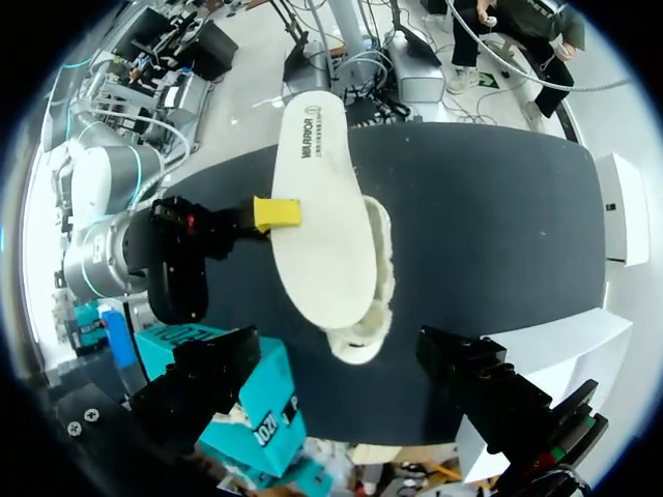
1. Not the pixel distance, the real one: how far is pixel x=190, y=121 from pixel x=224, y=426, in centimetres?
210.0
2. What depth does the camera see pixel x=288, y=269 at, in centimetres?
17.4
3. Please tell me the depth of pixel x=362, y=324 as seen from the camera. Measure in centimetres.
24.2
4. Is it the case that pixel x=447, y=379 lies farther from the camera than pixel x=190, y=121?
No
